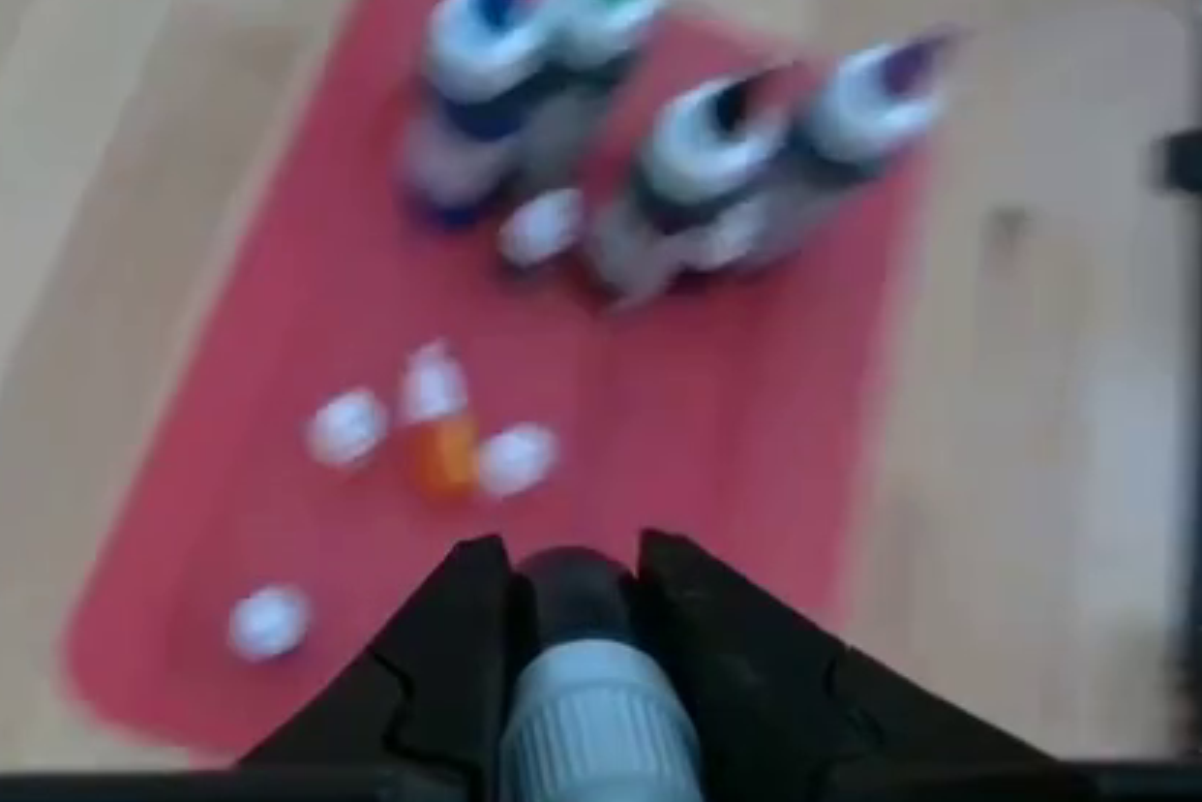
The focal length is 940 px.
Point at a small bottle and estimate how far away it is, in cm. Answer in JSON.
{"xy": [483, 65], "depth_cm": 26.4}
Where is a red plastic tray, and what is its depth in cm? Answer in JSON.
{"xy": [704, 390], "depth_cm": 34.2}
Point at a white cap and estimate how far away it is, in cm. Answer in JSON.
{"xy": [346, 428], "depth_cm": 31.0}
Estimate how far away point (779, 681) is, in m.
0.069
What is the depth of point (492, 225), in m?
0.346
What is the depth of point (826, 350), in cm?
35.6
